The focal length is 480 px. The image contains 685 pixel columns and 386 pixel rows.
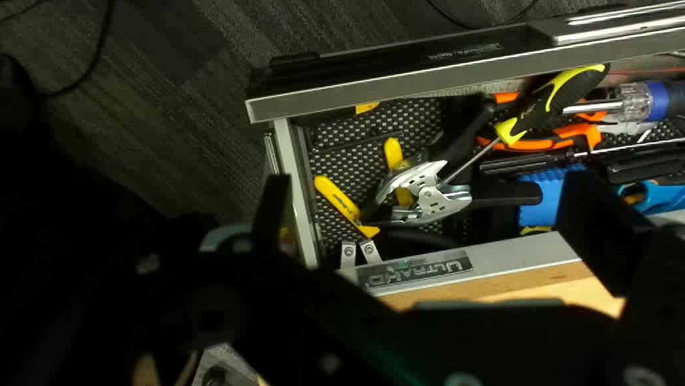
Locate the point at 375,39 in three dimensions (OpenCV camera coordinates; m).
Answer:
(0.071, -0.326, 1.016)

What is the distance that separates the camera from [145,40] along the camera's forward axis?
1013 millimetres

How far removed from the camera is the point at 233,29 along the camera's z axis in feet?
3.294

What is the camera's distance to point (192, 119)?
1096 millimetres

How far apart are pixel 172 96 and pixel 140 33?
141 mm

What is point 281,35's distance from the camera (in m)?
1.010

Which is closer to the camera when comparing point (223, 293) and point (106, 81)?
point (223, 293)

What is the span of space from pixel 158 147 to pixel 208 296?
1.109m

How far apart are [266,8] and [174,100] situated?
290 mm

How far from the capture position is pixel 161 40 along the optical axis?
101.4 cm

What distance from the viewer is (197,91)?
1066 mm

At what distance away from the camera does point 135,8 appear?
3.229 ft

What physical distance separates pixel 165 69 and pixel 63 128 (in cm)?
27.6

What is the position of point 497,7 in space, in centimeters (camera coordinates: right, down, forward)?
(32.3, -38.6, 98.9)

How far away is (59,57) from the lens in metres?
1.029

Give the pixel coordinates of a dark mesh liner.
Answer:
(356, 166)

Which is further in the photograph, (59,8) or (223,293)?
(59,8)
